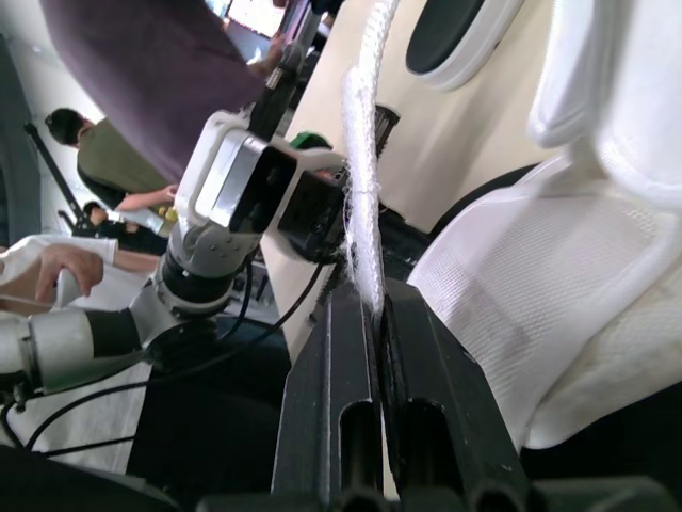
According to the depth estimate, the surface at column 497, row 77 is 0.237 meters from the camera.
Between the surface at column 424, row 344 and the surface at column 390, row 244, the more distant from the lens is the surface at column 390, row 244.
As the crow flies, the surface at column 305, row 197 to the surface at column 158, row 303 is 0.209 meters.
